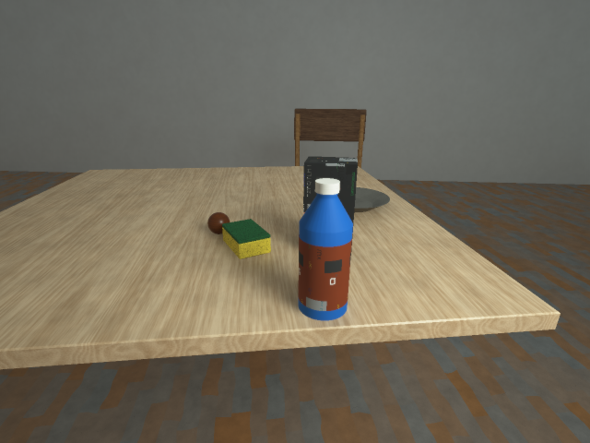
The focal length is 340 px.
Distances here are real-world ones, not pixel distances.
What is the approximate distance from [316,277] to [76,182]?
103.1 cm

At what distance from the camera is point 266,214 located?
2.720 feet

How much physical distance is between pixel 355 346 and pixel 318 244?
1.07 metres

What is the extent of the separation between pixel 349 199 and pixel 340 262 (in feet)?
0.62

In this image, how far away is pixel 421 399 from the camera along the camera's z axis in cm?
111.6

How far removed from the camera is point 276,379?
1188mm

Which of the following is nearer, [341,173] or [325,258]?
[325,258]

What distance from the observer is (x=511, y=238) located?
7.716ft

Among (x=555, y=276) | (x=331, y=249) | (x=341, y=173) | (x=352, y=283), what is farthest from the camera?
(x=555, y=276)

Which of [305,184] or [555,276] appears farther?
[555,276]

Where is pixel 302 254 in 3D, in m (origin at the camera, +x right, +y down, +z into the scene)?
(0.010, 0.041, 0.429)

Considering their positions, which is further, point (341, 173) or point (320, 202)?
point (341, 173)

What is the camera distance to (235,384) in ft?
3.83

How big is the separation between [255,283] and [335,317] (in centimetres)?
14.4

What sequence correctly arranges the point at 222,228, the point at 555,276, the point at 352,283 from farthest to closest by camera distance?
the point at 555,276
the point at 222,228
the point at 352,283

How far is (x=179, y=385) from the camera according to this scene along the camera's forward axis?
3.817 ft

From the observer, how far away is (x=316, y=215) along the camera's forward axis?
0.41 m

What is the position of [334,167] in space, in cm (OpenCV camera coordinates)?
(6.6, -9.1, 56.9)

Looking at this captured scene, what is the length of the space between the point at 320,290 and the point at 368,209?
43.4cm

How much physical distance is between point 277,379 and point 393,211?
2.418ft

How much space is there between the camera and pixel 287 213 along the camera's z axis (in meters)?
0.84

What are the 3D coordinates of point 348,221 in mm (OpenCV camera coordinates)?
(66, 1, 417)

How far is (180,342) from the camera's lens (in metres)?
0.41
